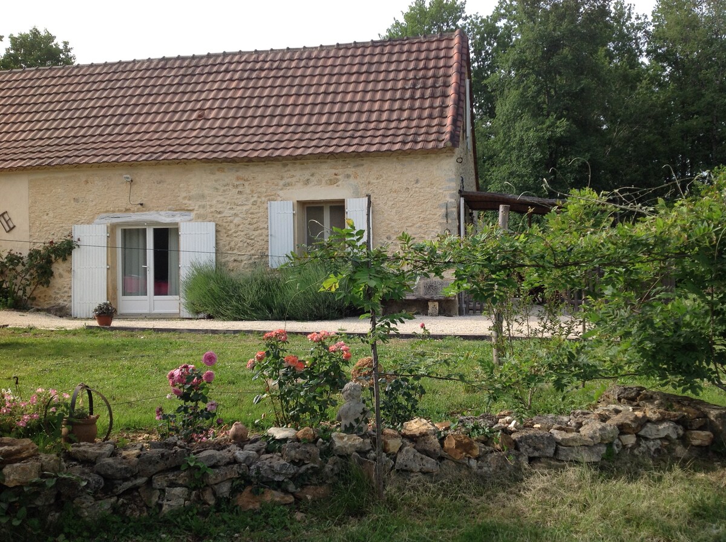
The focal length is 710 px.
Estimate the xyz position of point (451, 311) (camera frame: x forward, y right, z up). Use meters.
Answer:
(11.53, 1.44, -0.65)

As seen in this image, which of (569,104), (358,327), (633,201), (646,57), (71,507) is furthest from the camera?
(646,57)

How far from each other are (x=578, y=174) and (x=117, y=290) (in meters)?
13.8

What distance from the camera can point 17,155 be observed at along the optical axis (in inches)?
509

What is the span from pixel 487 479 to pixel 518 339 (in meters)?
2.70

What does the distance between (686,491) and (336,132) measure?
31.1 feet

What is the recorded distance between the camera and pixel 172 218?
12500 millimetres

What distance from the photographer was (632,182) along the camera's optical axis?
22.6m

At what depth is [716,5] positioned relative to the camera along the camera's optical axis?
24.1 meters

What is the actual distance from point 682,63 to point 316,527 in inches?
974

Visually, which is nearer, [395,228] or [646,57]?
[395,228]

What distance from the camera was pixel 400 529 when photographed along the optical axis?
11.2 feet

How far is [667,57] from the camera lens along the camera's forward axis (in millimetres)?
24359

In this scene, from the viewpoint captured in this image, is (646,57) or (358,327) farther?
(646,57)

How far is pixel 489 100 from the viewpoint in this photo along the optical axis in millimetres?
26609

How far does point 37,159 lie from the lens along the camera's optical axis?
12664 millimetres

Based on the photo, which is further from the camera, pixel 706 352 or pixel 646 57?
pixel 646 57

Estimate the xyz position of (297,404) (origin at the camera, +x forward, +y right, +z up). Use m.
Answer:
(4.17, -0.39, -0.79)

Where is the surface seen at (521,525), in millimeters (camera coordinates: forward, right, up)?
(3418, 763, -1230)

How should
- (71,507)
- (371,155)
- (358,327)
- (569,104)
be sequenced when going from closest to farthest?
(71,507)
(358,327)
(371,155)
(569,104)

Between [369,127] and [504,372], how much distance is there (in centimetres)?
872

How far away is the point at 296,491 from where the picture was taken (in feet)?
12.1

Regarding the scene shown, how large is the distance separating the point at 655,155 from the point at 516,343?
18142mm
